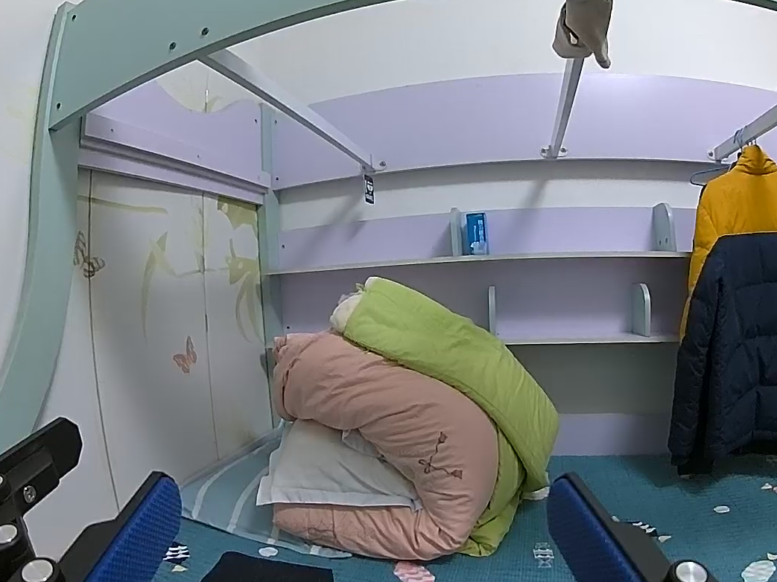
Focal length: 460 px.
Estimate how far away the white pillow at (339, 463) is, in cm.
95.8
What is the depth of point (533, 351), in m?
1.28
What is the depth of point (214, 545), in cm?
88.3
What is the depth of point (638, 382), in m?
1.18
